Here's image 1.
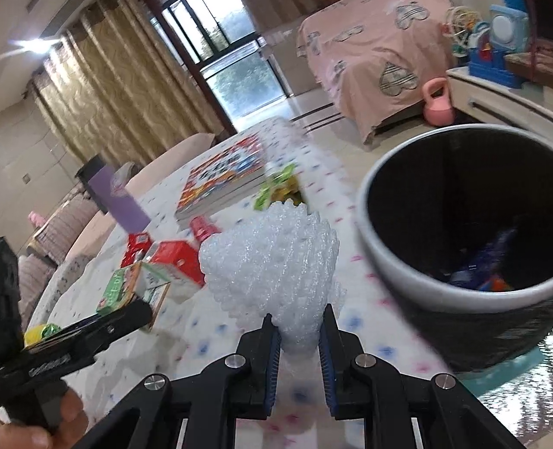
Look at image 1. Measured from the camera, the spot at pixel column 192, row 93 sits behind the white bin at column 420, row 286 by 72.8 in.
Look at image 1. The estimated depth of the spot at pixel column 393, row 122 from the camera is 51.2 in.
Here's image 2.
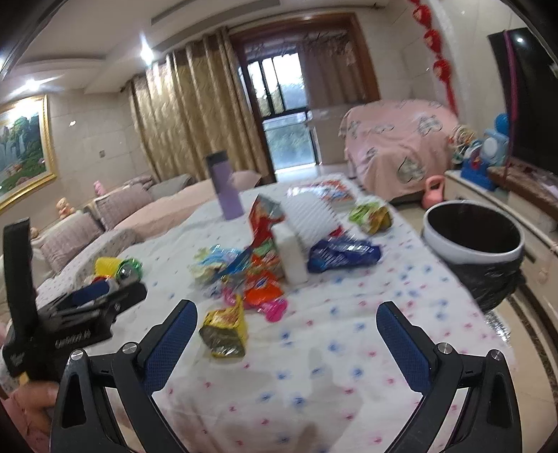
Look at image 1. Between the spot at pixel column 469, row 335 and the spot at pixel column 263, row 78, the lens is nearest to the spot at pixel column 469, row 335.
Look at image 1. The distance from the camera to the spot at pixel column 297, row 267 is 4.7 in.
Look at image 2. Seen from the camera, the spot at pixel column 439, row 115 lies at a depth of 44.8 in.
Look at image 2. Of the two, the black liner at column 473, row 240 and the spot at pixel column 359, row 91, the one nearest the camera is the black liner at column 473, row 240.
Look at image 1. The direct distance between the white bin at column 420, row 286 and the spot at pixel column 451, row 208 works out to 7.5 in.
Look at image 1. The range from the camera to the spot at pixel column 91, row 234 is 65.0 in.
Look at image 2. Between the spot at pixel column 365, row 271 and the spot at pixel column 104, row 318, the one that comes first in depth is the spot at pixel column 104, row 318.
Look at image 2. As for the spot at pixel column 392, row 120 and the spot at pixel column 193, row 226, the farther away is the spot at pixel column 392, row 120.
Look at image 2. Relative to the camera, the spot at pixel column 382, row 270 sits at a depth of 11.0 in.
